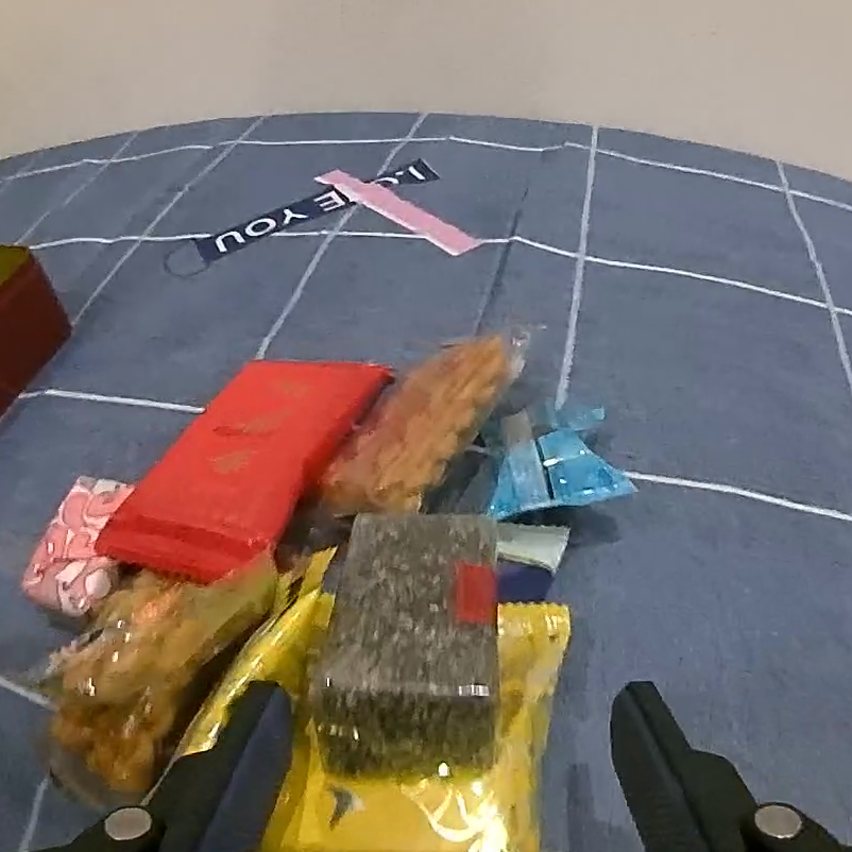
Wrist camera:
If a scanner read the photo column by column starting from the right, which would it reach first: the red packet near (215, 506) or the pink strip?
[A] the red packet
[B] the pink strip
[B] the pink strip
If the arm swaps the places of the dark seeded block near (409, 664) and the red packet near (215, 506), which way does the red packet near (215, 506) travel in the image, left or right?
[A] right
[B] left
[A] right
Starting at the camera, which would the arm touch after the longer straight move, the dark seeded block near (409, 664) or the red packet near (215, 506)?
[A] the dark seeded block
[B] the red packet
[B] the red packet
If someone denied that the red packet near (215, 506) is farther from the camera than the pink strip, would they be wrong or right?
[A] wrong
[B] right
[B] right
If someone said the pink strip is farther from the camera than the dark seeded block near (409, 664), would they be right or wrong?
[A] wrong
[B] right
[B] right
